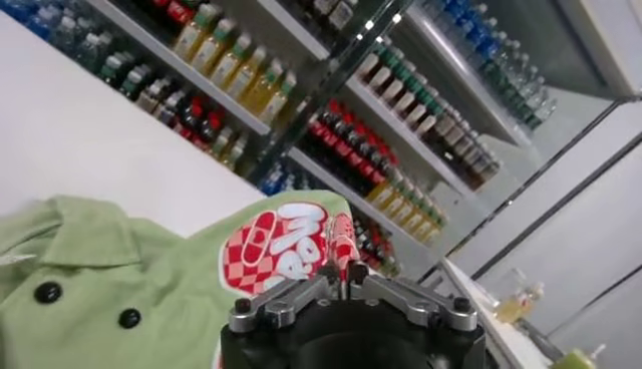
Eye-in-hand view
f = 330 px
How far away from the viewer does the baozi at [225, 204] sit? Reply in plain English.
I can't find the baozi in this picture.
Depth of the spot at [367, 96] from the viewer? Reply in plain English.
Looks like 1.28 meters.
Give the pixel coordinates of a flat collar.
[76, 233]
